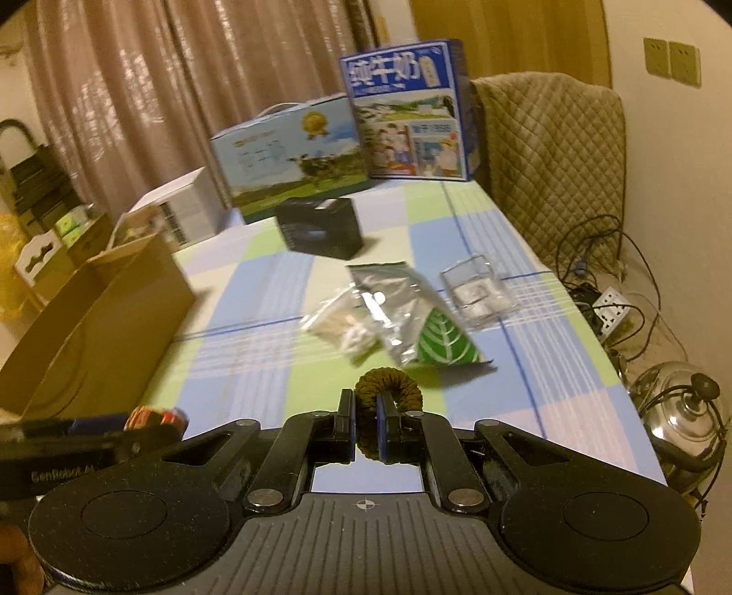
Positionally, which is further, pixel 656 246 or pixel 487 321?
pixel 656 246

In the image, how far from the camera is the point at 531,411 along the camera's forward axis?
0.814ft

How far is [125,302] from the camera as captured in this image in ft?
1.135

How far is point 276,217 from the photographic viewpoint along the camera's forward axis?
0.495 m

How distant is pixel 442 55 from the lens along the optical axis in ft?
1.424

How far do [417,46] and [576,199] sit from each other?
1.697ft

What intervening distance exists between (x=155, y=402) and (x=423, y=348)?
1.058 ft

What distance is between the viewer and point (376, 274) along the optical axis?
14.68 inches

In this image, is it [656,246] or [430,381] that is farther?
[656,246]

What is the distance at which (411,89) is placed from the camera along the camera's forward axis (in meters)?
0.510

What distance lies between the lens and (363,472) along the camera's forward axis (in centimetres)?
24.6

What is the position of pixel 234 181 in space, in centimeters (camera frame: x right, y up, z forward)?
(-26.1, 26.5, 59.8)

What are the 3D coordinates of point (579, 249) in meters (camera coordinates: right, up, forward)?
(0.557, 0.174, 0.754)

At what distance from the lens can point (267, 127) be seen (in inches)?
21.31

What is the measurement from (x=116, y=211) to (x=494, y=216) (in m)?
1.947

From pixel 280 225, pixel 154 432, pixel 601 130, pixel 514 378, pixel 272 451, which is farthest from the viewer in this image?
pixel 601 130

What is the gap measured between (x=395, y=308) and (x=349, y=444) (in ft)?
0.839
